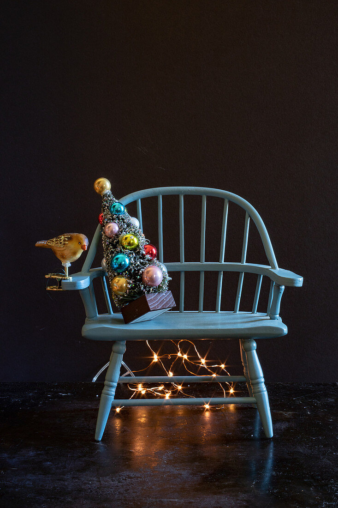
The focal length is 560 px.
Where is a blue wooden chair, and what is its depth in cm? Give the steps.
Position in the image: (190, 319)
Edges: (96, 425), (269, 242)
Size in the image = √((269 - 96)² + (425 - 242)²) = 252 px
Real size ≈ 37.0 cm
Depth = focal length · real size / size in the image = 560 · 37.0 / 252 = 82.2 cm
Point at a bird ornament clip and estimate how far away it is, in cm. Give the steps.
Position in the image: (65, 250)
Edges: (46, 288), (75, 232)
Size in the image = √((75 - 46)² + (288 - 232)²) = 63 px
Real size ≈ 9.6 cm
Depth = focal length · real size / size in the image = 560 · 9.6 / 63 = 85.3 cm
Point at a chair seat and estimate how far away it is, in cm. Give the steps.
Position in the image: (186, 326)
Edges: (82, 328), (284, 325)
Size in the image = √((284 - 82)² + (328 - 325)²) = 202 px
Real size ≈ 28.7 cm
Depth = focal length · real size / size in the image = 560 · 28.7 / 202 = 79.6 cm
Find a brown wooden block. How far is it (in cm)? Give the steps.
Position in the image: (147, 306)
Edges: (122, 316), (173, 298)
Size in the image = √((173 - 122)² + (316 - 298)²) = 54 px
Real size ≈ 7.8 cm
Depth = focal length · real size / size in the image = 560 · 7.8 / 54 = 80.9 cm
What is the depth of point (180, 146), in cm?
105.0
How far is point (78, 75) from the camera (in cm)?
104.3
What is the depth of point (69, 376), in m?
1.09
